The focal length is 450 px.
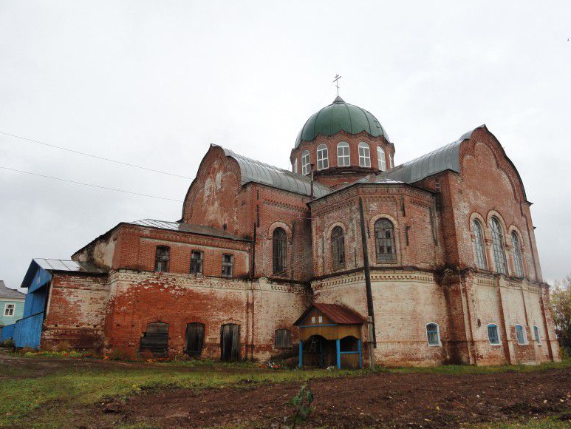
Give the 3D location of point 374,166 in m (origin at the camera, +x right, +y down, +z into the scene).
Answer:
(6.23, -3.32, 30.92)

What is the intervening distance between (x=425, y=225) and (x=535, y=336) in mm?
9318

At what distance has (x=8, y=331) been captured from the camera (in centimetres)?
2754

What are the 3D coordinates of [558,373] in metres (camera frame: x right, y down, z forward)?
(11.30, 6.57, 18.33)

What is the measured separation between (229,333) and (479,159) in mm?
16640

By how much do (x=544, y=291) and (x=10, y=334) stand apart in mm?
31935

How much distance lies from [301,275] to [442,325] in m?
7.47

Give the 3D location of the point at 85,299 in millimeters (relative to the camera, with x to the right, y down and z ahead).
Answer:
(-8725, 3718, 19685)

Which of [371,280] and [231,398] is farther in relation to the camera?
[371,280]

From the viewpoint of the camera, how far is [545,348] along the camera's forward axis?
24.7m

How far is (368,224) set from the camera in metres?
21.0

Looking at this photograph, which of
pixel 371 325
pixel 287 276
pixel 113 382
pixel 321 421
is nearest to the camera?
pixel 321 421

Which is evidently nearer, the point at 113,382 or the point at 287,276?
the point at 113,382

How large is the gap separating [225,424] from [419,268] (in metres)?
14.4

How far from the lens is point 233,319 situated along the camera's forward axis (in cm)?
2133

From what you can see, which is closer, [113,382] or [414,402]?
[414,402]

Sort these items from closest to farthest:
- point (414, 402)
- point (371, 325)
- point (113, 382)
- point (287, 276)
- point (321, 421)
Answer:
point (321, 421)
point (414, 402)
point (113, 382)
point (371, 325)
point (287, 276)

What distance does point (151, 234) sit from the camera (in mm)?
20237

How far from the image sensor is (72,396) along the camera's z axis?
10.1 m

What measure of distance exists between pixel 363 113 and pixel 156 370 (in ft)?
77.1

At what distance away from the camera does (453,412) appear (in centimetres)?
935

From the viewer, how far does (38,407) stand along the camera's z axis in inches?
357

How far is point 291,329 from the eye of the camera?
897 inches
